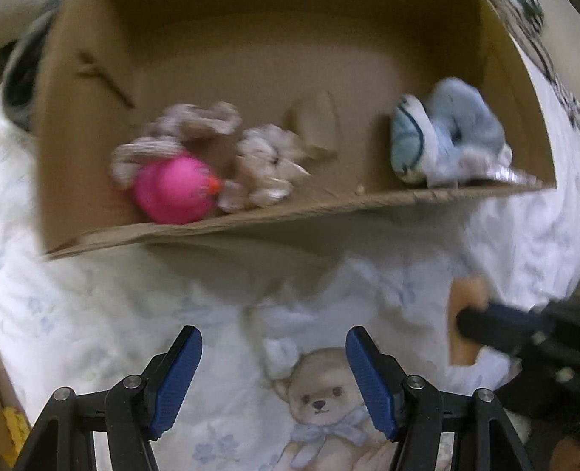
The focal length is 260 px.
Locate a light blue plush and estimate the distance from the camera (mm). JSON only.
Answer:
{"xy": [447, 133], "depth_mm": 162}

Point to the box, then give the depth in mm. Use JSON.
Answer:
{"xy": [319, 192], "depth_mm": 172}

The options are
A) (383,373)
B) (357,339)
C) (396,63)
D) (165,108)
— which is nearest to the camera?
(383,373)

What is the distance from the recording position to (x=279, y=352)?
0.13m

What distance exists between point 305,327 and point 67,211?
0.13 metres

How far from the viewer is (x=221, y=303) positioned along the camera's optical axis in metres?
0.14

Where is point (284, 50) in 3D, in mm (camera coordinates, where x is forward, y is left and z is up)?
(167, 2, 145)

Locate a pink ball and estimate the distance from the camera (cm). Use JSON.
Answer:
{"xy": [175, 188], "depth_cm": 12.0}

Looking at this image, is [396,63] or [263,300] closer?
[263,300]

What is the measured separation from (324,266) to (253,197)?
59 millimetres

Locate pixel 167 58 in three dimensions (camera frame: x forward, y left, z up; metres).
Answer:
(0.150, 0.090, 0.139)

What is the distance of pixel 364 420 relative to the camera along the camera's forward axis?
0.14 m

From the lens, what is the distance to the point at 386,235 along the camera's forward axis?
6.47 inches

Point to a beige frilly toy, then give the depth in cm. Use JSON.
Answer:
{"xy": [268, 167], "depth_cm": 13.9}

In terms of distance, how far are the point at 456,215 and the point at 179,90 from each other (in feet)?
0.77

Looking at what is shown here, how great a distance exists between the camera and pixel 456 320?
11.1cm

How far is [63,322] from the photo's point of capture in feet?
0.40

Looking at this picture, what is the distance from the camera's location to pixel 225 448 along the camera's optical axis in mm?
122

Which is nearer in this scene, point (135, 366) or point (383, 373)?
point (383, 373)

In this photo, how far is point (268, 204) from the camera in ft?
0.44

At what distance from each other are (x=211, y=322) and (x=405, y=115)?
7.33 inches
